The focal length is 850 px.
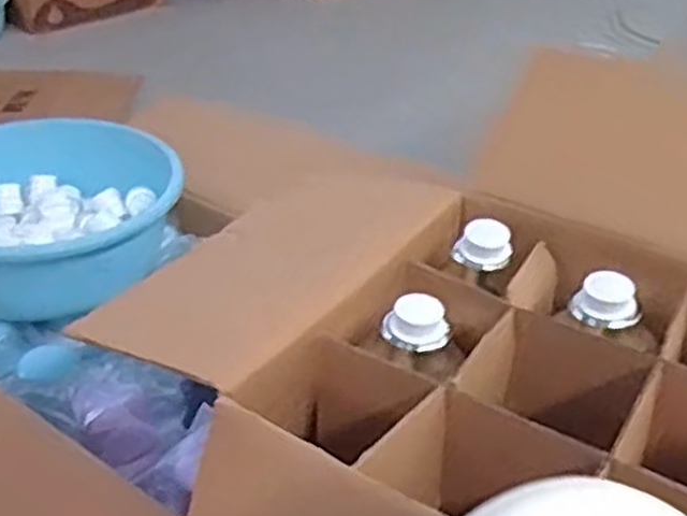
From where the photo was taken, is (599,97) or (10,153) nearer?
(599,97)

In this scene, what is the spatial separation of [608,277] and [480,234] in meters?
0.113

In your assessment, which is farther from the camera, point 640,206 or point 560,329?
point 640,206

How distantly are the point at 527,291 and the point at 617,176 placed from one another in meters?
0.146

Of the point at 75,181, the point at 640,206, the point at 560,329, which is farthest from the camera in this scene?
the point at 75,181

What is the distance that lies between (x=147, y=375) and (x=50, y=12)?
2.049 m

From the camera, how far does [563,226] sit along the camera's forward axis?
0.790 meters

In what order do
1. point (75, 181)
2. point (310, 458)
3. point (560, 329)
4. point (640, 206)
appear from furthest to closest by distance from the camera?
point (75, 181), point (640, 206), point (560, 329), point (310, 458)

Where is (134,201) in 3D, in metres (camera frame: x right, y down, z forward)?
(-0.279, -0.076, 1.123)

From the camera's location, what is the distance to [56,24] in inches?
104.95

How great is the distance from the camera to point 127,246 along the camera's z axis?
1.027 m

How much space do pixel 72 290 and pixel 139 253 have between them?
3.73 inches

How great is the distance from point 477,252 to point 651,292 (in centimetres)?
15.6

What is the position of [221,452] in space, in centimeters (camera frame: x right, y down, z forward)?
(-8.4, 13.3, 57.5)

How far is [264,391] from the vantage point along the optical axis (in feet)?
2.074

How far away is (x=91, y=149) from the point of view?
47.75 inches

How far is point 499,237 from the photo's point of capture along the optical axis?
75.2cm

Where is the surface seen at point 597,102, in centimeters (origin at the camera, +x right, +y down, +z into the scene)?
(23.1, -14.1, 80.5)

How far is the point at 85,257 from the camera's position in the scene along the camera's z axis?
1.000 meters

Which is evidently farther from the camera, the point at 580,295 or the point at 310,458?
the point at 580,295

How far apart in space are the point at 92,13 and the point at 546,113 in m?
2.300

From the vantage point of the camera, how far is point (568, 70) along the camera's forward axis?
808mm

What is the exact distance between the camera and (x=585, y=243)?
2.582 ft
